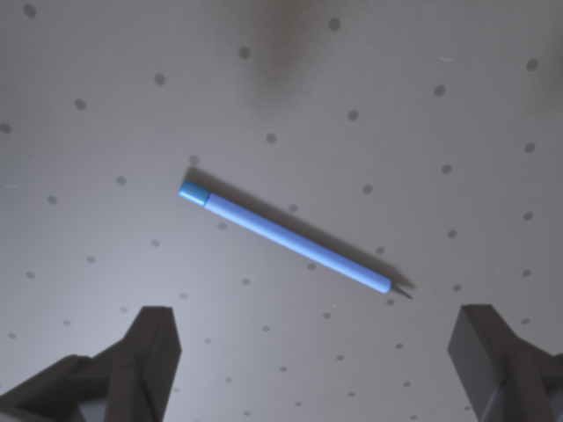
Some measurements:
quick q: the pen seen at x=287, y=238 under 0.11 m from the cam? Nope.
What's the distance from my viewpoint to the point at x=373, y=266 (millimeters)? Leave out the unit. 206
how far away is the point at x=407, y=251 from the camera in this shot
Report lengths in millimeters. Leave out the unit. 201
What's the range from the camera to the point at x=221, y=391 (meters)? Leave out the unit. 0.256
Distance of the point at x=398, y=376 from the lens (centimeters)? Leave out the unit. 24.9
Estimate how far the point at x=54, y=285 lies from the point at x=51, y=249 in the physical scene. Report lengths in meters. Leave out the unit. 0.025
